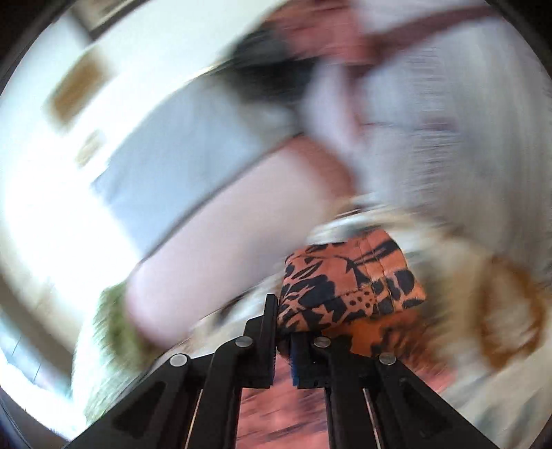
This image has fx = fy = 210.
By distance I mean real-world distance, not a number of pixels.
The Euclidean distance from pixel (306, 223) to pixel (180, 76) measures 69.3 cm.
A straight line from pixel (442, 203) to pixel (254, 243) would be 40.3 cm long.
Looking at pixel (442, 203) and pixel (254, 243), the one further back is pixel (254, 243).
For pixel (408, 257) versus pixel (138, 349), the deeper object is pixel (138, 349).
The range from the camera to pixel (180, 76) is 52.5 cm.
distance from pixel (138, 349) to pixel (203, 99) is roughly 76.1 cm
